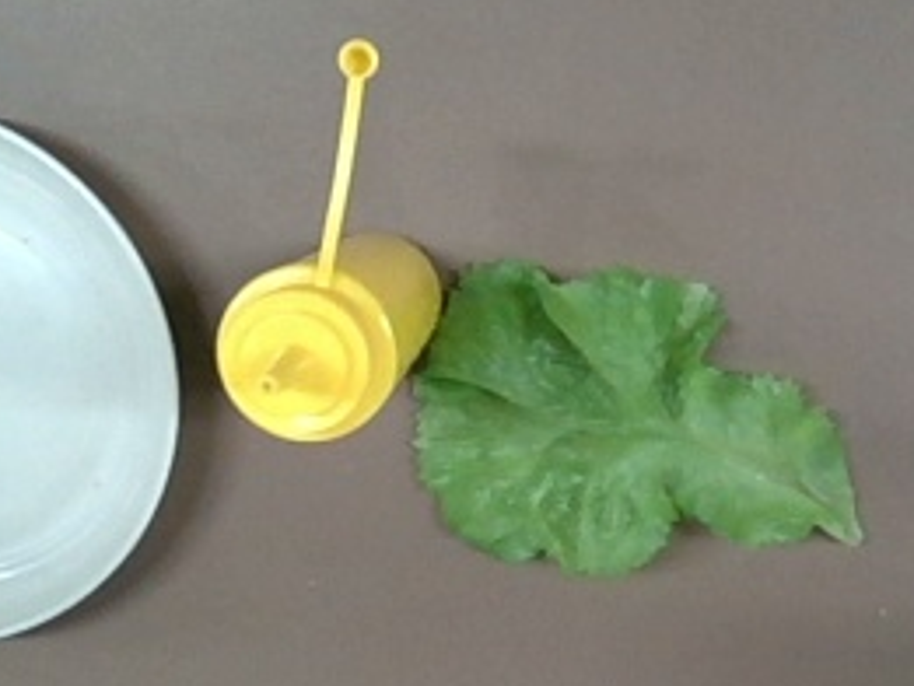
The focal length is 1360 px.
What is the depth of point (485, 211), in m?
0.486
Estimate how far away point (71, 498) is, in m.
0.503
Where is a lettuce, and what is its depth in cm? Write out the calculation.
Location: (614, 421)
Opposite edges: (414, 418), (835, 418)
Size in the image = 835 - 414 = 421 px
True size ≈ 15.3 cm
Depth = focal length × true size / size in the image = 1360 × 15.3 / 421 = 49.4 cm
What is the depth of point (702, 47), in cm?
47.2
